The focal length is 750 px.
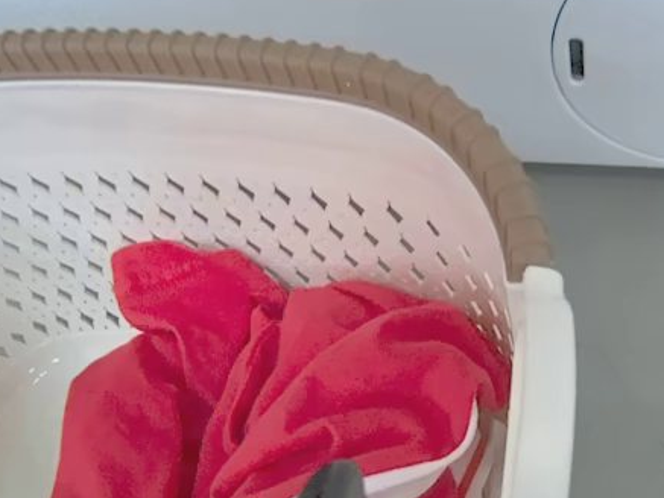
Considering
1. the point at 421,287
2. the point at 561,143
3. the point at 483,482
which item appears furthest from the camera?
the point at 561,143

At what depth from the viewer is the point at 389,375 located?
0.647 feet

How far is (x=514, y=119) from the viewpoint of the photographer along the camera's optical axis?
0.937ft

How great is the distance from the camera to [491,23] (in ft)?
0.800

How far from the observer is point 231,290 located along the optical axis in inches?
11.25

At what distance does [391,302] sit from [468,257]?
47 mm

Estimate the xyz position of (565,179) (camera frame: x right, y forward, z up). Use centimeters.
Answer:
(10.1, 32.0, 3.1)

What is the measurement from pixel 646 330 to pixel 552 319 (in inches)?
6.56

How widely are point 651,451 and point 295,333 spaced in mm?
140

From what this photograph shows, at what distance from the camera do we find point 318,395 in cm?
20.4

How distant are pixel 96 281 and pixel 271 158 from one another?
0.135 metres

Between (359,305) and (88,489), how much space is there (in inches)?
4.04

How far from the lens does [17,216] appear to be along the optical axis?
0.306m

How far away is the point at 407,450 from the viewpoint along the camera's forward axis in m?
0.186

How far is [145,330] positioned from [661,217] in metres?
0.208

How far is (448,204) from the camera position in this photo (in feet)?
0.625

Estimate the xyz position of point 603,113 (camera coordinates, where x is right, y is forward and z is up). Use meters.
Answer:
(0.099, 0.268, 0.050)

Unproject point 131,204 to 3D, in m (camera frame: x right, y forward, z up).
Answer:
(-0.067, 0.285, 0.014)

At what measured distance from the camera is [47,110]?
9.78 inches

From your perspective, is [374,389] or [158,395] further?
[158,395]

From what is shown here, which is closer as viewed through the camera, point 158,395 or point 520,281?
point 520,281

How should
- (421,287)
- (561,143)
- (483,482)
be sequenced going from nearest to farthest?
(483,482) < (421,287) < (561,143)

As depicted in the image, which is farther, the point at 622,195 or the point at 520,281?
the point at 622,195
